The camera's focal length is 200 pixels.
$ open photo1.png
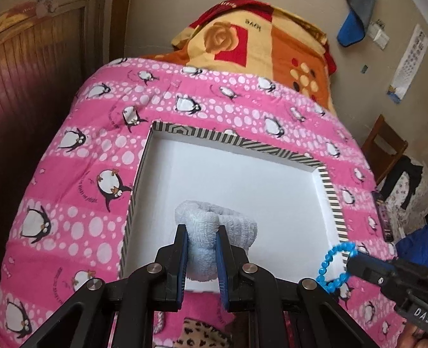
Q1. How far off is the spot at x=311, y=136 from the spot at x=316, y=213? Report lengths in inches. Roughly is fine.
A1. ~9 inches

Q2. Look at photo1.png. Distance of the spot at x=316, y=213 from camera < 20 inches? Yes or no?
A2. yes

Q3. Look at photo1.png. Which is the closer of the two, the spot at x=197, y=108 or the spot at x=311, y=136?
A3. The spot at x=197, y=108 is closer.

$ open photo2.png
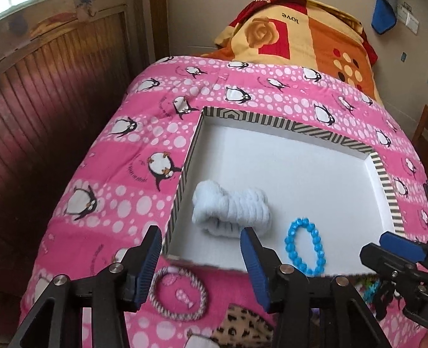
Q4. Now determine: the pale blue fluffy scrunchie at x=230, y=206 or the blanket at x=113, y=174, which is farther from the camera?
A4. The blanket is more distant.

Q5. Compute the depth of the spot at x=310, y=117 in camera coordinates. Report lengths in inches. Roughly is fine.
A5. Somewhere near 14 inches.

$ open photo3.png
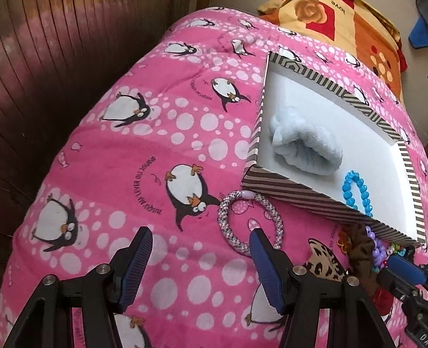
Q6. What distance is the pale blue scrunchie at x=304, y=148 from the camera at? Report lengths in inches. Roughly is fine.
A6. About 7 inches from the camera.

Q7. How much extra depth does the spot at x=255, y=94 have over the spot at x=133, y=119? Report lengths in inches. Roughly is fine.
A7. Roughly 2 inches farther from the camera.

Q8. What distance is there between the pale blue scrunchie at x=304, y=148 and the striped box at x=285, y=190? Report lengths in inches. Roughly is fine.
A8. Around 2 inches.

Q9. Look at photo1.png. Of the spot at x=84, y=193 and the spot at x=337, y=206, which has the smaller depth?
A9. The spot at x=84, y=193 is in front.

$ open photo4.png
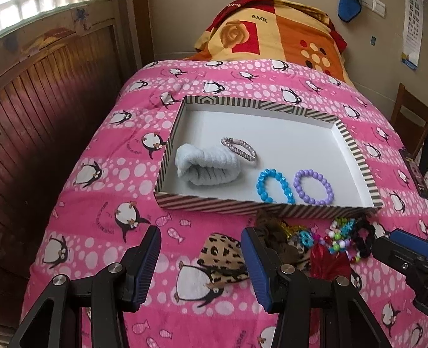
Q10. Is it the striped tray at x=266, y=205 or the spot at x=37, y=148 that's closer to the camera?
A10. The striped tray at x=266, y=205, by the look of it.

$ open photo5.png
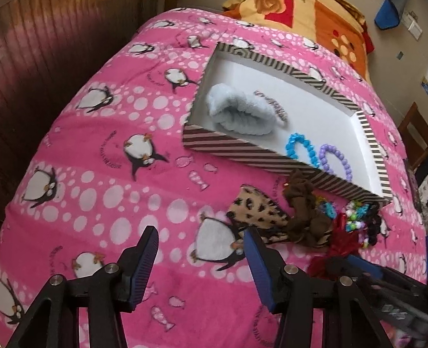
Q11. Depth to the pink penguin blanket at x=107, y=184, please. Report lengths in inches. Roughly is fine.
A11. Estimated at 7 inches.

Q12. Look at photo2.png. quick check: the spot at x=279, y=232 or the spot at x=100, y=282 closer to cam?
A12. The spot at x=100, y=282 sits closer.

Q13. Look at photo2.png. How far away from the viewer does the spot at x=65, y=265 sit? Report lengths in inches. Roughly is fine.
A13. Approximately 6 inches.

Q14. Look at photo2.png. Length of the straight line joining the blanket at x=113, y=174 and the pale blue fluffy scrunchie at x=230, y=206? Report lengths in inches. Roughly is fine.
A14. Somewhere around 6 inches.

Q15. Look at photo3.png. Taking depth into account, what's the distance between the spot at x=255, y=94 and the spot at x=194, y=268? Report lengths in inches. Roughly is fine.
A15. My estimate is 8 inches.

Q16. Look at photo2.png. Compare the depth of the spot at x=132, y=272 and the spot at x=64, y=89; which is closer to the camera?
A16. The nearer one is the spot at x=132, y=272.

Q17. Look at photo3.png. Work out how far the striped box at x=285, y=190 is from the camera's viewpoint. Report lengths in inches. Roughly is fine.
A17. It's about 6 inches away.

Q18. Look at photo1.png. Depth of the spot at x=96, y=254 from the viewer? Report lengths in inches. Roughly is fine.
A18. It's 7 inches away.

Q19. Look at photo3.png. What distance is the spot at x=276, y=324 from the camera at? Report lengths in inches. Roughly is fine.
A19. 5 inches from the camera.

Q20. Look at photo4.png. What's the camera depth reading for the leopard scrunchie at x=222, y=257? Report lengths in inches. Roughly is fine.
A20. 7 inches from the camera.

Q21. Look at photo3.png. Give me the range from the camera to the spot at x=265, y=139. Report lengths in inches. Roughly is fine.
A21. Close to 8 inches.

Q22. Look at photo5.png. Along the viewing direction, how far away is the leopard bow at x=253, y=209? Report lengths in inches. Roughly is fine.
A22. Estimated at 6 inches.

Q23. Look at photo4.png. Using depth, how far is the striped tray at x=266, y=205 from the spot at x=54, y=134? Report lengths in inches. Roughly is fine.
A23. 18 inches

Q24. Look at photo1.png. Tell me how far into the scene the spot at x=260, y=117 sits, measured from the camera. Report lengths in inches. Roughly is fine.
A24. 16 inches, roughly.

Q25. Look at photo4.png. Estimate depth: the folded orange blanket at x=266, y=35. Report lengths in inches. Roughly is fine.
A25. That's 20 inches.

